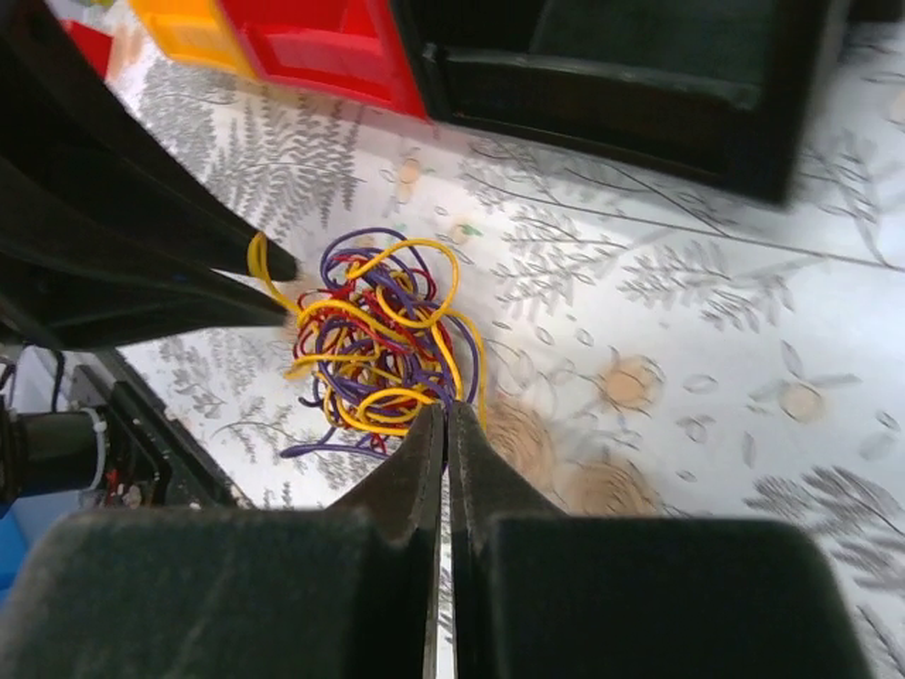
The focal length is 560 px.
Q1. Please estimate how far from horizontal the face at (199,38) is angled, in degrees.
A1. 43

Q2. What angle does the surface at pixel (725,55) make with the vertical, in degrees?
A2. 89

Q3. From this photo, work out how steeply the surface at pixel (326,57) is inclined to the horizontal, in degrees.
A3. 60

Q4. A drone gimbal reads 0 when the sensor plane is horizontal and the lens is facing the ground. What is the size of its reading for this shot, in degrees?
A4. 40

